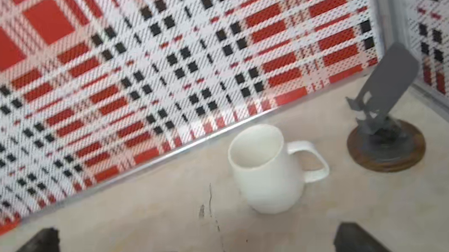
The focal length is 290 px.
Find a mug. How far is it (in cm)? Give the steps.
Pixel: (271, 176)
Opposite edges: (240, 190), (300, 141)
Span in the image = √((300 − 240)² + (190 − 141)²) = 77 px
True span ≈ 10.2 cm
Distance from the camera = focal length × true span ÷ span in the image = 290 × 10.2 ÷ 77 = 38.4 cm
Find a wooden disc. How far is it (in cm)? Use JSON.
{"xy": [393, 166], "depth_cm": 37.1}
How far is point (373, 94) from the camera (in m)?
0.38
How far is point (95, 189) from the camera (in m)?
0.67
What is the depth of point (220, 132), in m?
0.63
